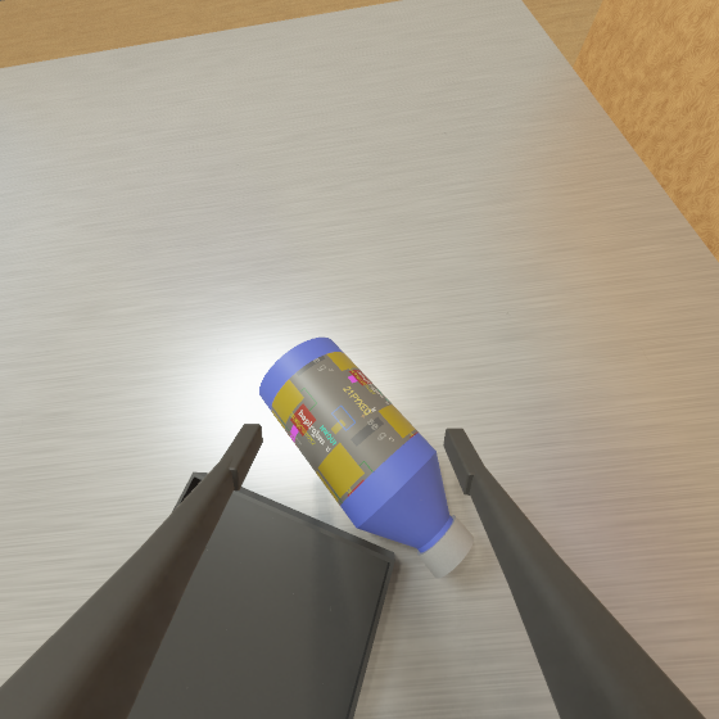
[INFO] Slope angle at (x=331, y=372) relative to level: 25 degrees
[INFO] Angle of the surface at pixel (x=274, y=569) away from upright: 90 degrees
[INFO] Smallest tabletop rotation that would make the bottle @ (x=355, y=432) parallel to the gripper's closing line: 48 degrees
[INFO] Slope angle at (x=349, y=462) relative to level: 21 degrees
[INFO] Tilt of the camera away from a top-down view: 24 degrees
